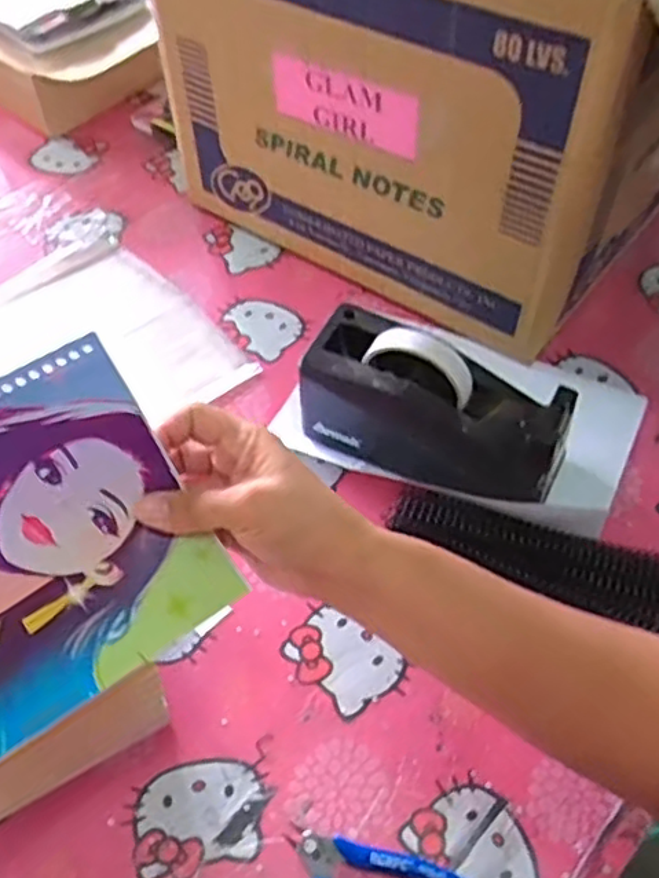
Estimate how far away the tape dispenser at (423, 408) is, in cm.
58.6
